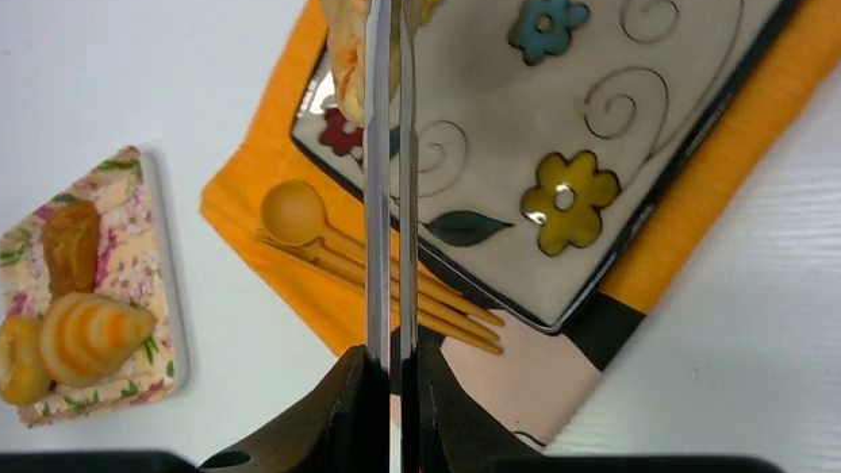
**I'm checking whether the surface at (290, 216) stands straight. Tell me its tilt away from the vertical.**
~78 degrees

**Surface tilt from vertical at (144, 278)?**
~89 degrees

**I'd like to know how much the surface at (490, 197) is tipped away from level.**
~3 degrees

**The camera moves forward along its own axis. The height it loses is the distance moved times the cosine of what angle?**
~32 degrees

